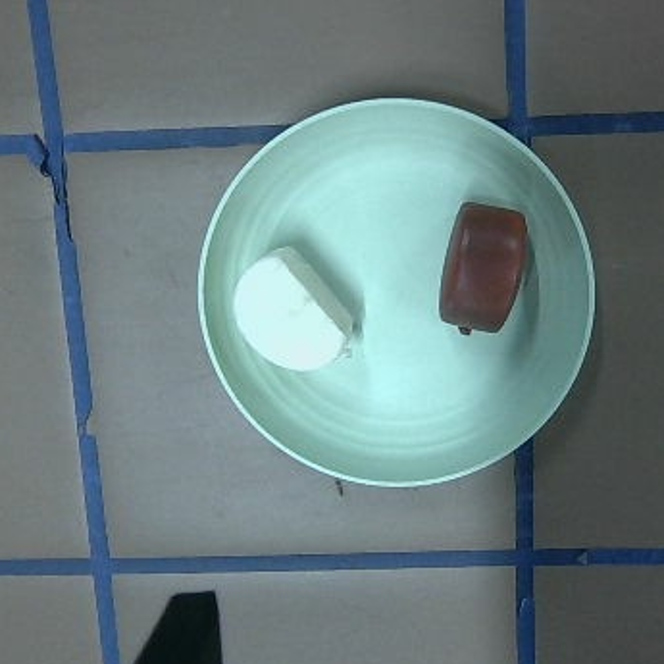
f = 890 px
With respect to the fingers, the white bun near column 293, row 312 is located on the left.
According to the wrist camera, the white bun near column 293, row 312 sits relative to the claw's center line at 1.7 cm up.
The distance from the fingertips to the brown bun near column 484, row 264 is 27.7 cm.
